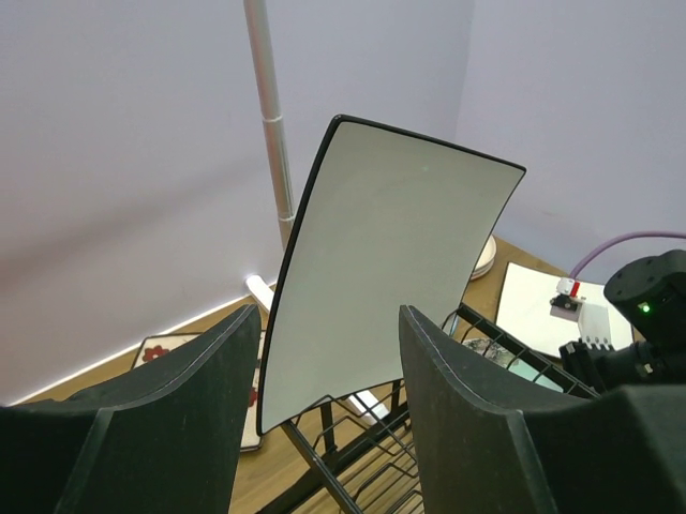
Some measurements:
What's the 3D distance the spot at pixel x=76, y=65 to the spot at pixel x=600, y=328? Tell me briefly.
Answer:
~25.7 inches
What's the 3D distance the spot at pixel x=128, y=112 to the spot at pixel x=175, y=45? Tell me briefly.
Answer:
~4.1 inches
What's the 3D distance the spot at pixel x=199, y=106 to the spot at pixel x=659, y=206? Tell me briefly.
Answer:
~30.1 inches
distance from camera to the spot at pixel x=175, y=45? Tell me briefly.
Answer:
Estimated at 20.6 inches.
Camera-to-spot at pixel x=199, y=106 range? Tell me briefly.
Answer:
22.8 inches from the camera.
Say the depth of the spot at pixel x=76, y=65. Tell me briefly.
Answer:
Roughly 18.6 inches.
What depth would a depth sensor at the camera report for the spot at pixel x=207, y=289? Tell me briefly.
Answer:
Around 29.0 inches.
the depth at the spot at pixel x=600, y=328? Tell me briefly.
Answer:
About 17.6 inches.
